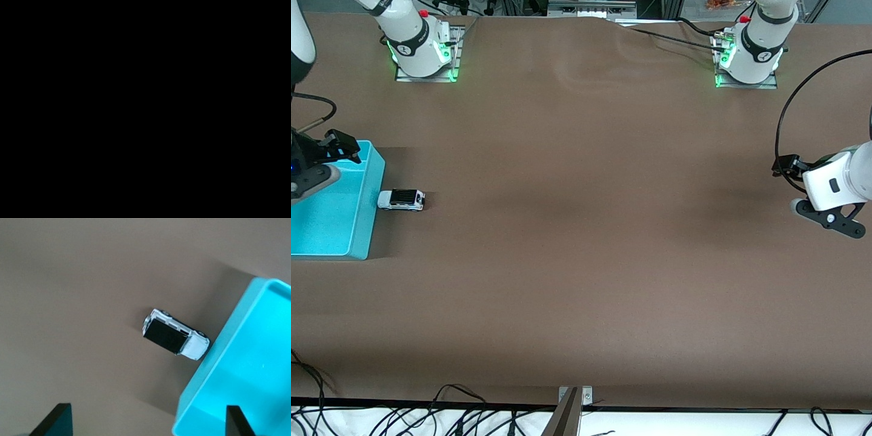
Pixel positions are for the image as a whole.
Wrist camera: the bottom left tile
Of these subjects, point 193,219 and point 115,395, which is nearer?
point 193,219

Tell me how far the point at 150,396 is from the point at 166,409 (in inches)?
1.56

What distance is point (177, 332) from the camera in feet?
1.355

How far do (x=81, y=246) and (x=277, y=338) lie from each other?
0.348 meters

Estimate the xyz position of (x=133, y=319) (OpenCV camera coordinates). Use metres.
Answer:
(-0.018, -0.013, 0.440)

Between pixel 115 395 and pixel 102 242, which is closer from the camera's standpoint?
pixel 102 242

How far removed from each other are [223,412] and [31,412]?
0.370 metres

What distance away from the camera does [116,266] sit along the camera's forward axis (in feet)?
1.361

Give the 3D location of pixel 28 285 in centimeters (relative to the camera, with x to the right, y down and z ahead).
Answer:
(-19.4, -7.1, 45.4)

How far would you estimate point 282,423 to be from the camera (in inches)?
18.44

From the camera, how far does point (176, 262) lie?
0.395 meters

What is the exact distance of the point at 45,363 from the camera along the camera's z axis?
49.8cm

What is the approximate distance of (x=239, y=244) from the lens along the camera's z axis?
372 mm

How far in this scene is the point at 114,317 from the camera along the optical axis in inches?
17.52

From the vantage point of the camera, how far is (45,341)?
484 millimetres

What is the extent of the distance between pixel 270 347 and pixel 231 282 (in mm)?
133
